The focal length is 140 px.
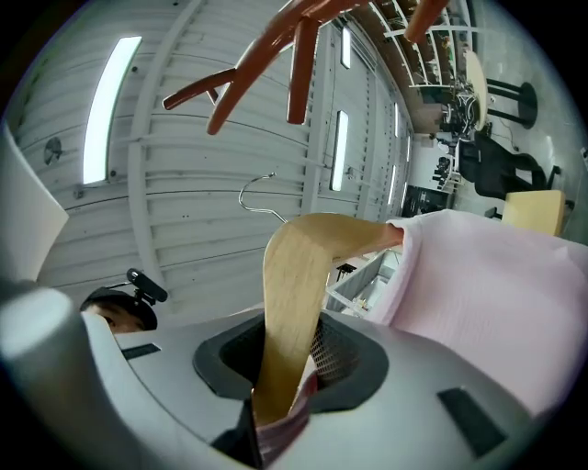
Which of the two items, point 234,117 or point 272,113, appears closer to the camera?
point 234,117

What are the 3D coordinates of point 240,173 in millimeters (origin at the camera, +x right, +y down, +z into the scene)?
(-575, -691, 1350)

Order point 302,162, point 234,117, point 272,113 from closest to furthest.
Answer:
point 234,117 → point 272,113 → point 302,162

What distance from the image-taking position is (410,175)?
478.6cm

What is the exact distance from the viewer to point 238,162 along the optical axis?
4.242 feet

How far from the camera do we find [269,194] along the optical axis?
165.7 centimetres

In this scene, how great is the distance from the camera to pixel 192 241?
4.083ft

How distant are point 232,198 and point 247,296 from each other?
1398mm

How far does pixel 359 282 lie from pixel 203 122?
253.3 centimetres

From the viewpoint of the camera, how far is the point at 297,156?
5.662 feet

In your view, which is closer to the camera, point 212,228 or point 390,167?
point 212,228

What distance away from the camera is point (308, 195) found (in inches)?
76.22

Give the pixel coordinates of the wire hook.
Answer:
(240, 197)

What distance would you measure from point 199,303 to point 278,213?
155.7 centimetres

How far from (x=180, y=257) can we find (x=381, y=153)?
4993 millimetres

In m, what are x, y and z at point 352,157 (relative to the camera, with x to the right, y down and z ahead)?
(1.195, -1.674, 2.502)

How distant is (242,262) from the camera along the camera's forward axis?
5.589 feet

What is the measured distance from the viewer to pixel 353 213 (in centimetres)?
318.4
